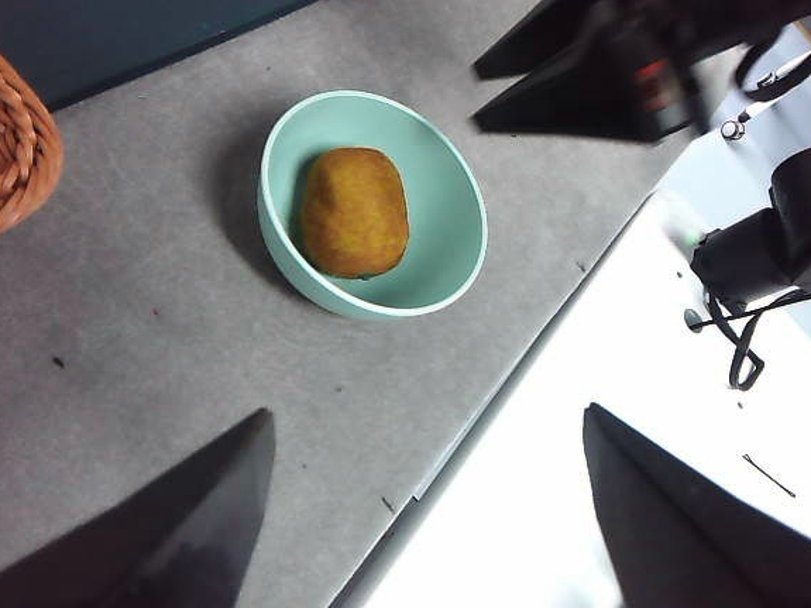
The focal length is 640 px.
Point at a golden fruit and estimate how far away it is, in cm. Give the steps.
Location: (354, 210)
Opposite edges: (353, 147), (353, 278)
Size in pixels = 278 - 147 = 131 px
Physical size ≈ 6.7 cm
Distance from the camera = focal length * physical size / size in pixels = 640 * 6.7 / 131 = 32.7 cm
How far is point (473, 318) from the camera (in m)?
0.383
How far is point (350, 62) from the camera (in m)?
0.409
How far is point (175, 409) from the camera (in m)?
0.279
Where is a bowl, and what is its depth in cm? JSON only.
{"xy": [449, 213], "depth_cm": 35.9}
